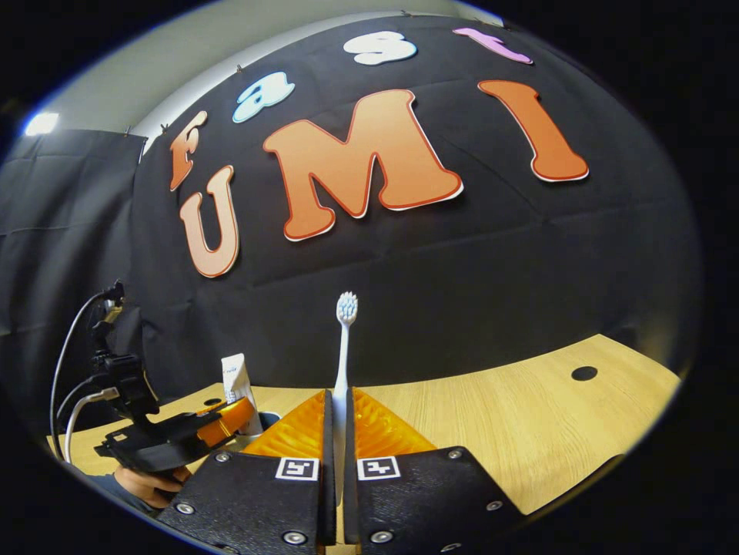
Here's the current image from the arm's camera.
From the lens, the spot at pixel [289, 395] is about 52.0 cm away.
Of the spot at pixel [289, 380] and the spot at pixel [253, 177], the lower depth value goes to the spot at pixel [253, 177].
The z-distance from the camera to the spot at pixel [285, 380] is 57.3 cm.
